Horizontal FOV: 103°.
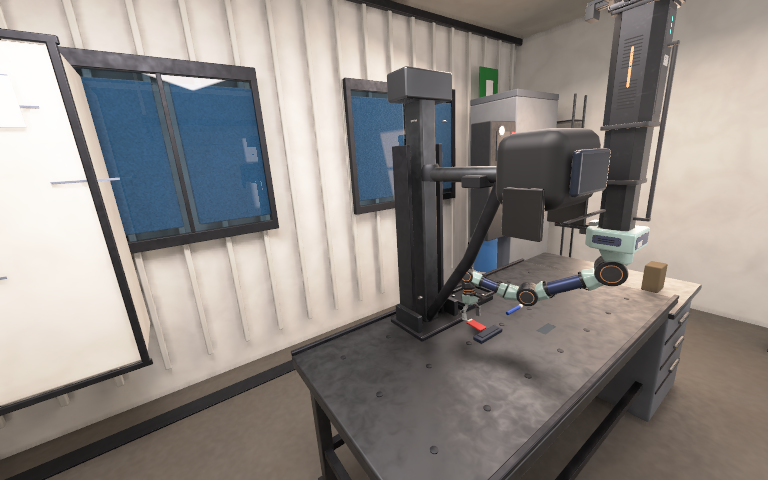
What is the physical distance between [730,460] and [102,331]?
364.8cm

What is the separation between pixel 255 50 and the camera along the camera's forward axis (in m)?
2.49

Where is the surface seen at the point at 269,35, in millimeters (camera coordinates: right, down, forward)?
(-933, -1667, 2490)

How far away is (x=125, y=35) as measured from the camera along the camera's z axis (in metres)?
2.04

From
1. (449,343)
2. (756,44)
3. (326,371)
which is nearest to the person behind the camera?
(326,371)

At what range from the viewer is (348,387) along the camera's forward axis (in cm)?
132.1

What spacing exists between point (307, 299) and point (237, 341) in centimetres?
71.9

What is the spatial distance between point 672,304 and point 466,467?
67.69 inches

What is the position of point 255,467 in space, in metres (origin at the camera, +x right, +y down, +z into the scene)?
(-0.794, 1.405, 1.886)

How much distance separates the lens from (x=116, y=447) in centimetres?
207.7

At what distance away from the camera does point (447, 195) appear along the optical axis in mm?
3898

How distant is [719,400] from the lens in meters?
2.16

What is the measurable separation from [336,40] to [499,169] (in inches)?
98.64

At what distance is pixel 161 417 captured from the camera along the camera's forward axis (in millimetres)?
2299

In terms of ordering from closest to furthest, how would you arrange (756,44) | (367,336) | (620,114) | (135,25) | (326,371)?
(620,114), (326,371), (367,336), (135,25), (756,44)

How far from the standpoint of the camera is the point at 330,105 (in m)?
2.93

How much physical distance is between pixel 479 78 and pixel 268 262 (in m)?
3.38

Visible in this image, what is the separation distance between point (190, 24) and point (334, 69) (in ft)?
3.79

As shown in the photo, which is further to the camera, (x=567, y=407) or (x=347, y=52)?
(x=347, y=52)

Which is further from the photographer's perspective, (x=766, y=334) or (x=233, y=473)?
(x=766, y=334)

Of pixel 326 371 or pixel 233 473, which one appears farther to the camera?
pixel 233 473

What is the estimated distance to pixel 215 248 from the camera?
2575mm

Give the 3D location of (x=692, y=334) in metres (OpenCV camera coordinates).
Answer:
(2.941, 0.901, 2.912)
